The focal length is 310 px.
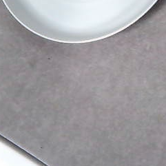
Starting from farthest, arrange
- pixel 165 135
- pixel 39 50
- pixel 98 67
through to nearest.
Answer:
pixel 39 50 → pixel 98 67 → pixel 165 135

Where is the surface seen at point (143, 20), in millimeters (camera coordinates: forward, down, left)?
(270, -55, -53)

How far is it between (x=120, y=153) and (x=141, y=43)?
3.90 inches

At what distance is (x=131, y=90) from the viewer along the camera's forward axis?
0.274m

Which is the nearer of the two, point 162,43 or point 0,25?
point 162,43

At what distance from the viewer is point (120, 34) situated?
0.278m

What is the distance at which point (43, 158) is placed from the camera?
30.6 centimetres

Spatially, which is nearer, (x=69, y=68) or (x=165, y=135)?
(x=165, y=135)

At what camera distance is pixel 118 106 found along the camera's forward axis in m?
0.279

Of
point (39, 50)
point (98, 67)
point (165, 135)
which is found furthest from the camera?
point (39, 50)

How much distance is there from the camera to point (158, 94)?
0.266 metres

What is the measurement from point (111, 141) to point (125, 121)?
0.074 ft

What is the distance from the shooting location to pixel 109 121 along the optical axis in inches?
11.10

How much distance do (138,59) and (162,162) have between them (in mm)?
89

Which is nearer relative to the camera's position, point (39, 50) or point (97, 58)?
point (97, 58)

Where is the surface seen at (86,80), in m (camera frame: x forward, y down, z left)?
(0.290, -0.003, -0.003)

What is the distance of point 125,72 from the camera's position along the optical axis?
0.276 m

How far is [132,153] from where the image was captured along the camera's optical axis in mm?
275

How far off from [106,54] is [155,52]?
45 millimetres

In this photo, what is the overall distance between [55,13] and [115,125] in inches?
4.73

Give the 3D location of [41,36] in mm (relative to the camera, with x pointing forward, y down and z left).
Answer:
(286, -43, 38)

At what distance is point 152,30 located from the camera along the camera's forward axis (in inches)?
10.52

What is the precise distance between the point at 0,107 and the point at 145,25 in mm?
168
